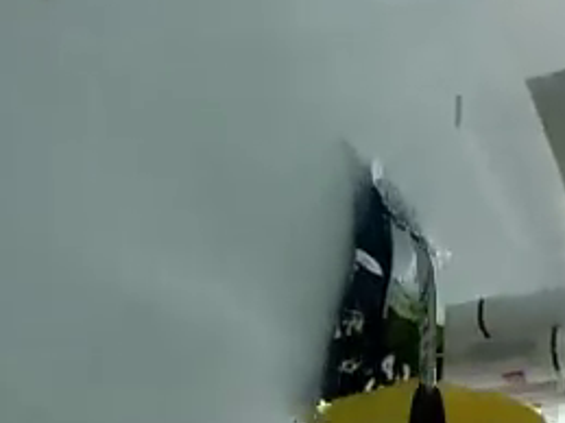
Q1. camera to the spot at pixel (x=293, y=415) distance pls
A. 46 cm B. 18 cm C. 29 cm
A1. B

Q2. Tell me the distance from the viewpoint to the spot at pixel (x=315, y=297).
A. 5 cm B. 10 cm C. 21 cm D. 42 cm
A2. C

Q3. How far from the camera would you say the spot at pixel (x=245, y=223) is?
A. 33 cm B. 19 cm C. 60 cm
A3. B

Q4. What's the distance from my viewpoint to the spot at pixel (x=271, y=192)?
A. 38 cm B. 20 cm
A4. B

